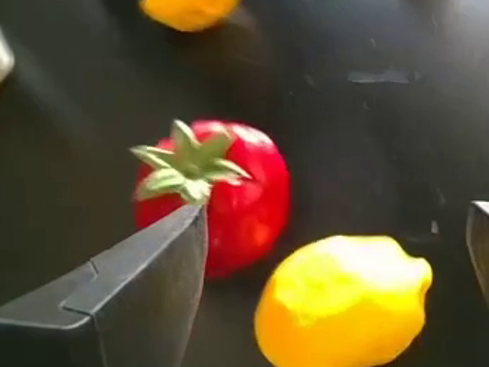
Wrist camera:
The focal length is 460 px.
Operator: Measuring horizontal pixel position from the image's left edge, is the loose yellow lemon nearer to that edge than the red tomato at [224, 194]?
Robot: no
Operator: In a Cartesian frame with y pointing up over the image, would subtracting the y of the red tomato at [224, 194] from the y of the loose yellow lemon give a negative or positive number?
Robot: negative
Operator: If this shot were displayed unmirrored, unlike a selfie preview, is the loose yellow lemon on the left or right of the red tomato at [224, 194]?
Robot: right
